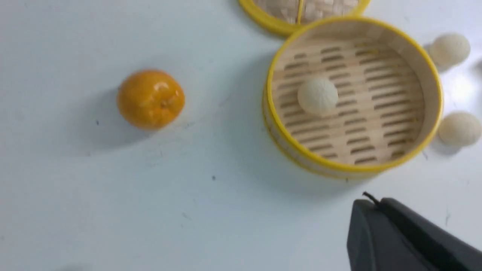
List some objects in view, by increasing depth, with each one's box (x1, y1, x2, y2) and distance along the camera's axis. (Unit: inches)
- orange fruit: [117, 70, 185, 130], 15.9 in
- white round bun: [297, 78, 339, 116], 16.1 in
- white round bun: [438, 112, 482, 148], 17.1 in
- yellow bamboo steamer basket: [262, 17, 443, 179], 17.2 in
- white round bun: [429, 33, 471, 67], 18.6 in

